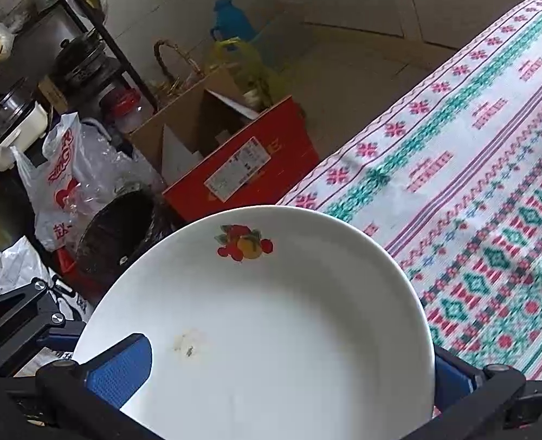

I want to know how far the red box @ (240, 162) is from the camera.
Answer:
~77.4 cm.
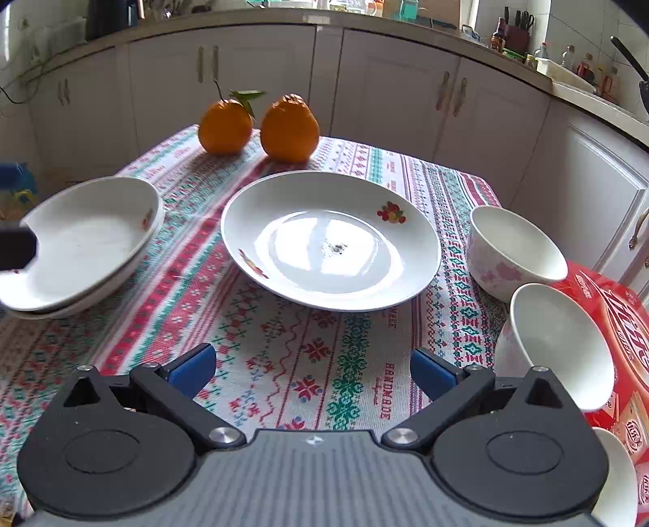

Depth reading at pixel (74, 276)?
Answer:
~20.6 cm.
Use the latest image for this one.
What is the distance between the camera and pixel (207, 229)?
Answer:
~27.4 cm.
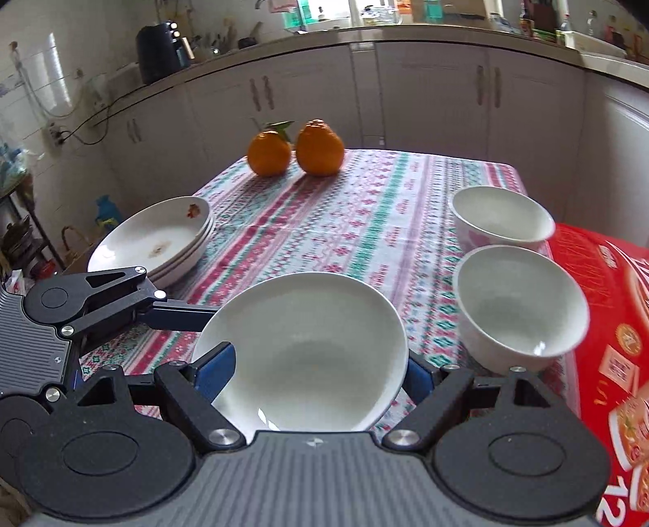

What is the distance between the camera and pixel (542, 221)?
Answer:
~25.3 cm.
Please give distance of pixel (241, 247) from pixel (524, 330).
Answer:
~31.5 cm.
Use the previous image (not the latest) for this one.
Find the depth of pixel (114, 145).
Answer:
~108.1 cm.
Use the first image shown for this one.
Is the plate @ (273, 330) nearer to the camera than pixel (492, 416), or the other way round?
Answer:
Pixel (492, 416).
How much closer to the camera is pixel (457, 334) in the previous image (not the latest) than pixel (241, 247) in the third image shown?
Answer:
14.5 cm.
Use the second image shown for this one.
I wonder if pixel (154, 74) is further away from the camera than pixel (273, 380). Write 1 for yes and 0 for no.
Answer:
1
